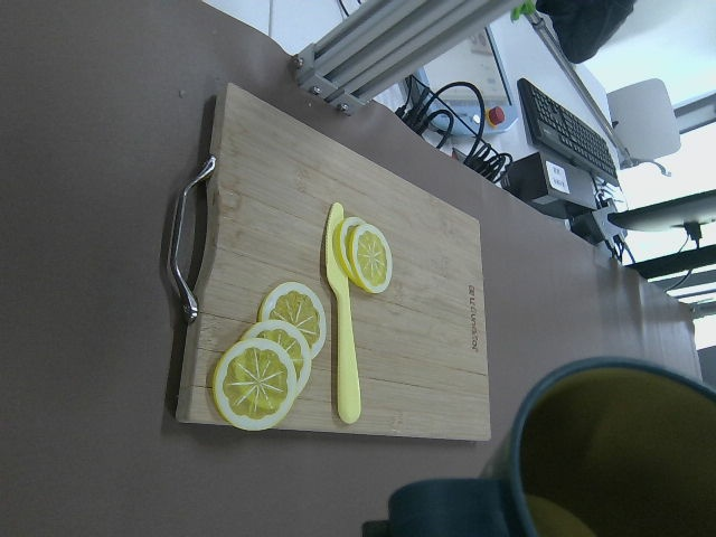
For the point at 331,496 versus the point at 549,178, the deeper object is the point at 549,178.
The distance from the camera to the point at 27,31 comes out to 30.0 cm.
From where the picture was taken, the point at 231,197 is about 35.5 cm away.
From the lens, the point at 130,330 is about 30.4 cm away.
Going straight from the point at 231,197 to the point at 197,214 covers 2.5 cm.
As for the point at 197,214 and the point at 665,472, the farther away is the point at 197,214.
